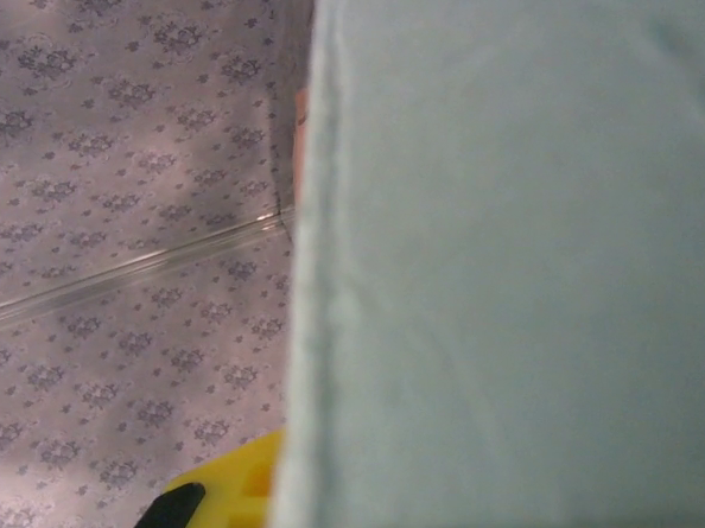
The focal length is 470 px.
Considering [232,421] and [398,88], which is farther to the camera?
[232,421]

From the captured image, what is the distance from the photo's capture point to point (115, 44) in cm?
46.4

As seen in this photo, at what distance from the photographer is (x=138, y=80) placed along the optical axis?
50.8 cm

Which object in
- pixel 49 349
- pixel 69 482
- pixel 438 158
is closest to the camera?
pixel 438 158

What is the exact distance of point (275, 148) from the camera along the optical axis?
2.213 feet

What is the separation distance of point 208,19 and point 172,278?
0.431 meters

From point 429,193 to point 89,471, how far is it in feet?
2.156

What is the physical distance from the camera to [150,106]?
0.542m

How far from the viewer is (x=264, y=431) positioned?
2.202ft

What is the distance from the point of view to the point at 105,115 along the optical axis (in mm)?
526

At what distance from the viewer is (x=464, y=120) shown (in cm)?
20.0

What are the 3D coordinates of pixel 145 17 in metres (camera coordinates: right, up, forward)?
(-0.208, 0.248, 0.455)

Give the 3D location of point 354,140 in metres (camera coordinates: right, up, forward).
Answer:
(0.001, 0.056, 0.208)

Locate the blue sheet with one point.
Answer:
[509, 268]

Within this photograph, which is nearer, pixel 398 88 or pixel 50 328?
pixel 398 88

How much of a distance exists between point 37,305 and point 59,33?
45.8cm

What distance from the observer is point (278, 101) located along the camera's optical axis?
580 millimetres

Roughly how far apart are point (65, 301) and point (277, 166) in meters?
0.402
